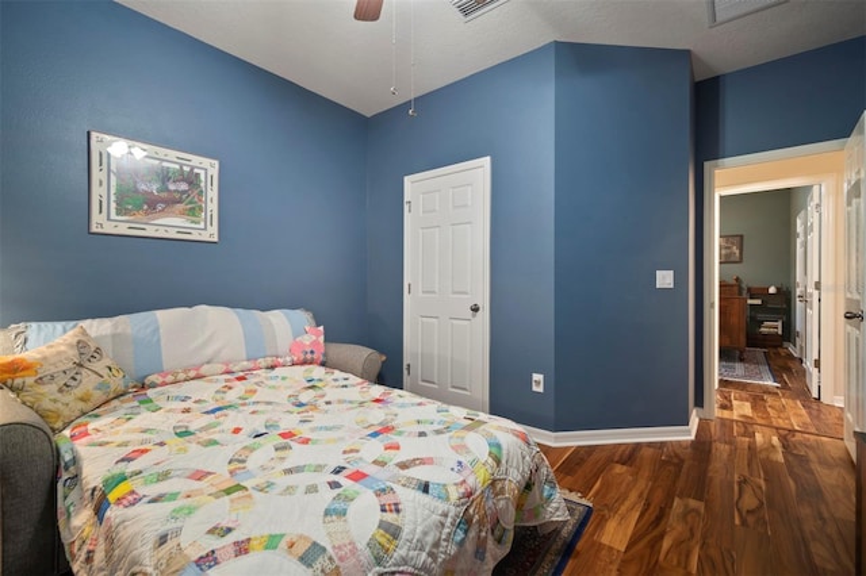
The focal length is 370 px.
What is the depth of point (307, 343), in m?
2.55
